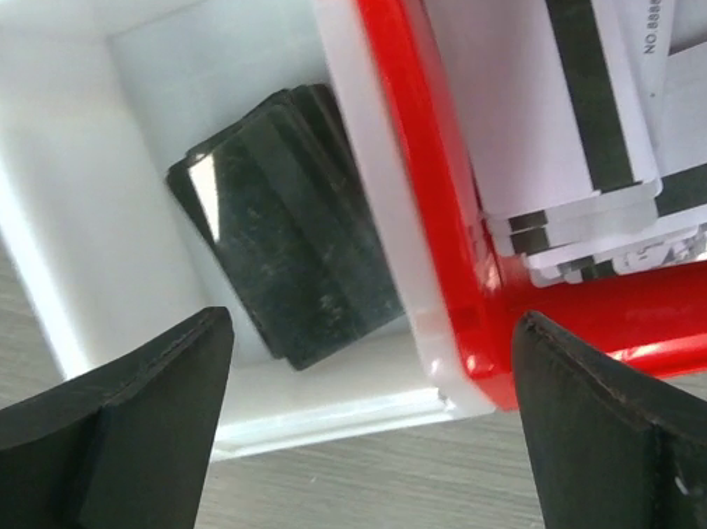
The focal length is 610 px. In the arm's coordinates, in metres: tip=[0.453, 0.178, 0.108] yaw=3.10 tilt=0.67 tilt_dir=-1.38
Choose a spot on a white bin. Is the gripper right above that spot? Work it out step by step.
White bin: pixel (108, 39)
Going straight down, the gripper lands at: (402, 260)
Gap right in the image ≈ -0.115 m
Gap up in the image ≈ 0.077 m
Image right, in the arm's axes = (cos(yaw), sin(yaw)) = (cos(3.10), sin(3.10)) = (-0.999, 0.042)
Image up, in the arm's axes = (-sin(yaw), cos(yaw)) = (-0.042, -0.999)
Move = gap right × image right + gap up × image up = -0.115 × (-0.999, 0.042) + 0.077 × (-0.042, -0.999) = (0.112, -0.082) m
Target = tip + move = (0.453, 0.178) + (0.112, -0.082) = (0.565, 0.096) m
Distance to move = √(0.112² + (-0.082)²) = 0.139 m
Lined up (within 0.02 m)? 0.139 ≥ 0.02, so no
